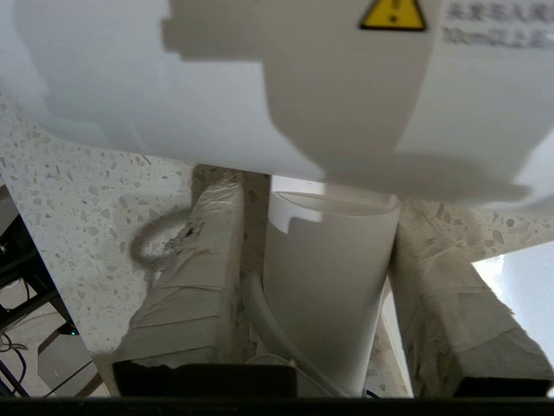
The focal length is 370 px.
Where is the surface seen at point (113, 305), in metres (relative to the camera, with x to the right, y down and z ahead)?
(-0.076, 0.045, 0.175)

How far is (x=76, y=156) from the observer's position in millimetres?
158

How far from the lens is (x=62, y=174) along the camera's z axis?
0.528ft

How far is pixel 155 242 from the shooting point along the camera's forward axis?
165 millimetres

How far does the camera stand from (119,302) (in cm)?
17.4

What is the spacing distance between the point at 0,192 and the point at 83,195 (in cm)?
86.5

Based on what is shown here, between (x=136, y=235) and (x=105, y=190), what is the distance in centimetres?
2.3

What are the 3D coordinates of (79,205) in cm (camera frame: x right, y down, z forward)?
(-8.6, -0.1, 16.3)

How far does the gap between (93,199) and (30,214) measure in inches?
1.22

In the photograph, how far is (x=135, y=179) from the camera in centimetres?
15.8

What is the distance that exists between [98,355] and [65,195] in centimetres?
7.9

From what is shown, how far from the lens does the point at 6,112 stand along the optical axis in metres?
0.158

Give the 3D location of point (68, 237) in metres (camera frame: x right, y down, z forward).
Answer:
(-0.093, 0.013, 0.167)

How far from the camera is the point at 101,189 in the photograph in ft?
0.526

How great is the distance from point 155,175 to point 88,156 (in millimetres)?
29

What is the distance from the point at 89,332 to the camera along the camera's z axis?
0.179 metres

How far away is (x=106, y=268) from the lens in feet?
0.557
